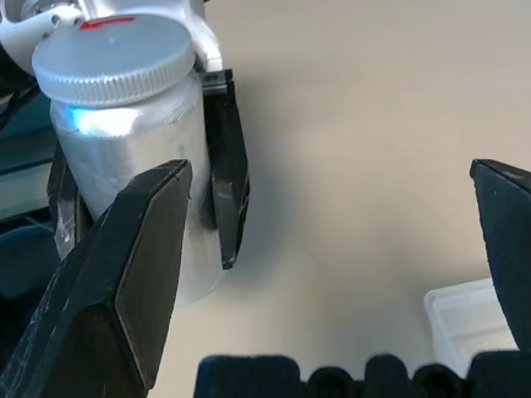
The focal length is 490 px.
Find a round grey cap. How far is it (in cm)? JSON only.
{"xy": [118, 60], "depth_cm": 15.3}
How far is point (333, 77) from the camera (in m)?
0.485
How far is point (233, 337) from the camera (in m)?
0.285
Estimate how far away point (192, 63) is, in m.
0.164
